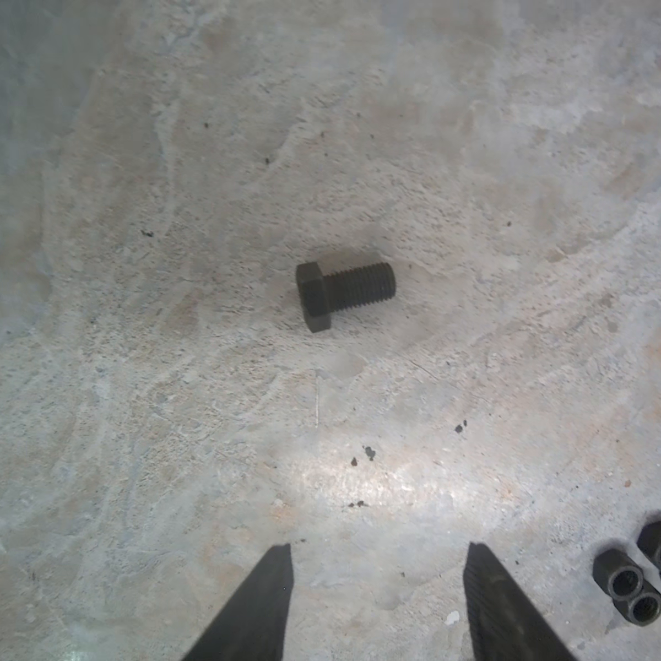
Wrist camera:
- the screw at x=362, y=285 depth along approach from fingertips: 9 cm
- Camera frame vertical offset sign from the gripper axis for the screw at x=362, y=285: up
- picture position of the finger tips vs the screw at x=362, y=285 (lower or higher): lower
